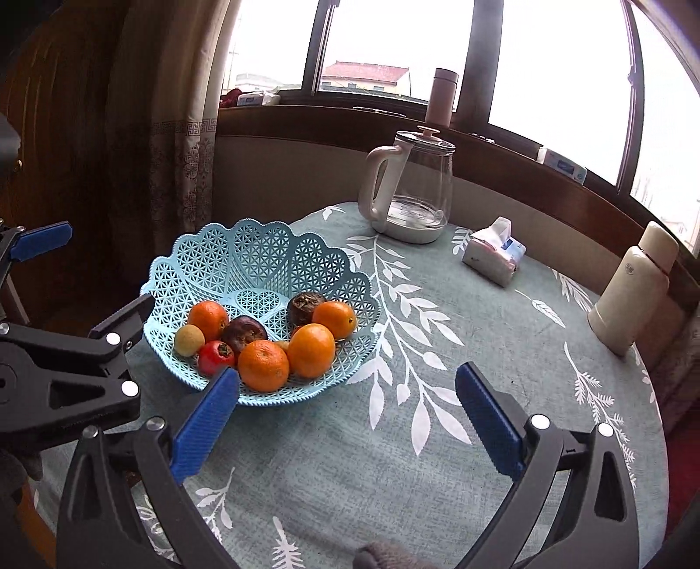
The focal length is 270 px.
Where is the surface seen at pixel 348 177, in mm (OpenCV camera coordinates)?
(1, -306, 695)

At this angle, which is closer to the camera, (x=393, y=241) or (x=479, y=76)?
(x=393, y=241)

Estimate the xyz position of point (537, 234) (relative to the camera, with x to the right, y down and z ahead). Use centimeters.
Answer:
(47.5, -13.7, 54.3)

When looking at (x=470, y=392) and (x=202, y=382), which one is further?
(x=202, y=382)

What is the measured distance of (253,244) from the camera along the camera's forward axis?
0.294 m

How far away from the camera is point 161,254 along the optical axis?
0.951m

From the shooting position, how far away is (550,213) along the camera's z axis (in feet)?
1.663

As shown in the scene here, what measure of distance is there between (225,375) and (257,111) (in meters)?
0.891

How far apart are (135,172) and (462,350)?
1.399m

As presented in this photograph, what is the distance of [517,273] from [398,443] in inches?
16.40

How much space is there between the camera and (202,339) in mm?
184

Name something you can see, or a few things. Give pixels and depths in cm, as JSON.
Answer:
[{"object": "fruit basket", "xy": [262, 250], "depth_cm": 29.9}, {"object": "pink tumbler", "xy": [442, 99], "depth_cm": 50.6}]

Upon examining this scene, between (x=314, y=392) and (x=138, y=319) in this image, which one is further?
(x=314, y=392)

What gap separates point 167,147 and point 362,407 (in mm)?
1072

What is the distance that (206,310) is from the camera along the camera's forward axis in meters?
0.202

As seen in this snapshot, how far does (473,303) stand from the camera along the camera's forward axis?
0.343 m

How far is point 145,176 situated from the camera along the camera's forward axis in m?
0.884

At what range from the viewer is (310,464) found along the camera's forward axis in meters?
0.160
